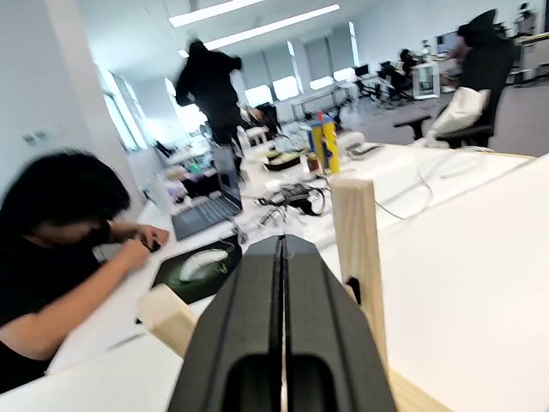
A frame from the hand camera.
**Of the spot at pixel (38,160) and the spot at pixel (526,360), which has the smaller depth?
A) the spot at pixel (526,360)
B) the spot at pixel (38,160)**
A)

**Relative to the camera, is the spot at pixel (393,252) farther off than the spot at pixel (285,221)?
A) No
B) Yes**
A)

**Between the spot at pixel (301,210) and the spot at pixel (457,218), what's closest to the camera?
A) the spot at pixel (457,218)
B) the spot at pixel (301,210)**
A)

